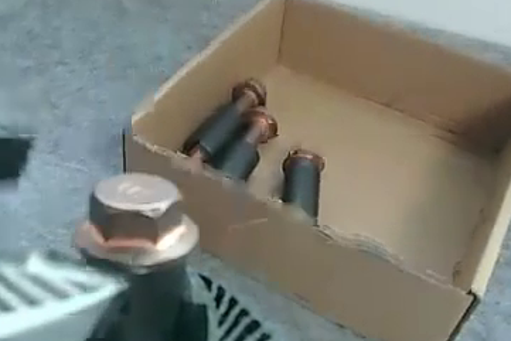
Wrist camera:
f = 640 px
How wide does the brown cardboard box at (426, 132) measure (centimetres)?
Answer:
15.6
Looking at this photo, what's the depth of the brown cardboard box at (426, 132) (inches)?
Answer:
14.5
